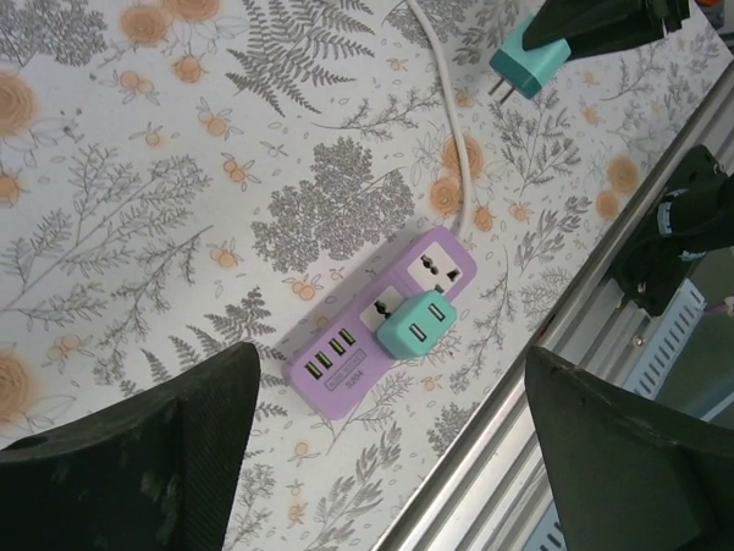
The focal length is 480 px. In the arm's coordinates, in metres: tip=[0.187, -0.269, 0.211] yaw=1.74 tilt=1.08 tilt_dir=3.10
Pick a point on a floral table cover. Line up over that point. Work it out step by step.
Floral table cover: at (147, 183)
Spot straight below the gripper: (299, 366)
Offset right in the image ~ -0.101 m
Offset up in the image ~ 0.119 m
Image right, in the arm's axes = (cos(yaw), sin(yaw)) = (cos(1.74), sin(1.74)) = (-0.168, 0.986)
Image up, in the arm's axes = (-sin(yaw), cos(yaw)) = (-0.986, -0.168)
Move = offset right * image right + offset up * image up = -0.101 * (-0.168, 0.986) + 0.119 * (-0.986, -0.168) = (-0.100, -0.120) m
New position = tip + move = (0.187, -0.269) + (-0.100, -0.120) = (0.087, -0.389) m
Distance to move = sqrt((-0.100)**2 + (-0.120)**2) = 0.156 m
Lined up before the move (within 0.02 m)? 0.156 >= 0.02, so no
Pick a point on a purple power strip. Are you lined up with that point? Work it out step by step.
Purple power strip: at (354, 354)
Spot straight below the gripper: (299, 366)
Offset right in the image ~ 0.038 m
Offset up in the image ~ 0.008 m
Image right, in the arm's axes = (cos(yaw), sin(yaw)) = (cos(1.74), sin(1.74)) = (-0.168, 0.986)
Image up, in the arm's axes = (-sin(yaw), cos(yaw)) = (-0.986, -0.168)
Move = offset right * image right + offset up * image up = 0.038 * (-0.168, 0.986) + 0.008 * (-0.986, -0.168) = (-0.014, 0.036) m
New position = tip + move = (0.187, -0.269) + (-0.014, 0.036) = (0.173, -0.233) m
Distance to move = sqrt((-0.014)**2 + 0.036**2) = 0.039 m
Lined up (within 0.02 m)? 0.039 >= 0.02, so no
